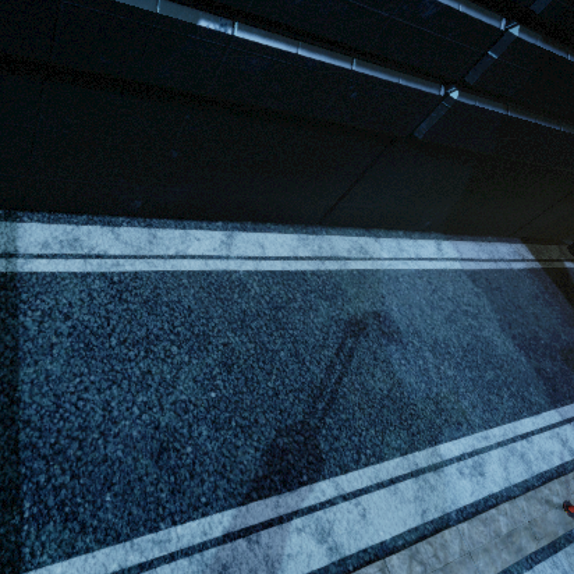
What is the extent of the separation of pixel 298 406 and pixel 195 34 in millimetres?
4390

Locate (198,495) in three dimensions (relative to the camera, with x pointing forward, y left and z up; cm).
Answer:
(467, 91, -202)

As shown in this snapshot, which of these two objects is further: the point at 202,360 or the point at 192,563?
the point at 202,360

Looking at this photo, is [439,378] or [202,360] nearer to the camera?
[202,360]

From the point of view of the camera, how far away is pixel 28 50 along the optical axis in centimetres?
322

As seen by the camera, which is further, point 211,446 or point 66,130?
point 211,446

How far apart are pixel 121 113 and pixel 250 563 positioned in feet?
15.2

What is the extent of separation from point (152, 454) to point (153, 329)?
53.9 inches

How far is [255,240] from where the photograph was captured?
6993mm

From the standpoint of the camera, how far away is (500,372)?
8.39 metres

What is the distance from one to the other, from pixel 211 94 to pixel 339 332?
3.97 meters

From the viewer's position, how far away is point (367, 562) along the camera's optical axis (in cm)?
533

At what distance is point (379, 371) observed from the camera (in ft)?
22.6

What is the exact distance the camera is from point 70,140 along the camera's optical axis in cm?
440

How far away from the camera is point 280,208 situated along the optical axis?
7.01m

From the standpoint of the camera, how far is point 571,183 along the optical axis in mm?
9972

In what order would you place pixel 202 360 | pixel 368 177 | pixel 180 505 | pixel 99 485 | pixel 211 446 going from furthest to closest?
pixel 368 177, pixel 202 360, pixel 211 446, pixel 180 505, pixel 99 485

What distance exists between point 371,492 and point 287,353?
1.82 meters

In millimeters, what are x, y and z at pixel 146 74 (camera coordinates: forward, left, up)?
(3830, 1320, 2002)

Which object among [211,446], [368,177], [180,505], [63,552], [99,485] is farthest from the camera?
[368,177]

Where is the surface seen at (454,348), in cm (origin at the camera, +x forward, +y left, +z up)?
(809, -271, -95)

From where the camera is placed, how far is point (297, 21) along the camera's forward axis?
3.94 metres

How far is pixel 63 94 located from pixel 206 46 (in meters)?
1.49
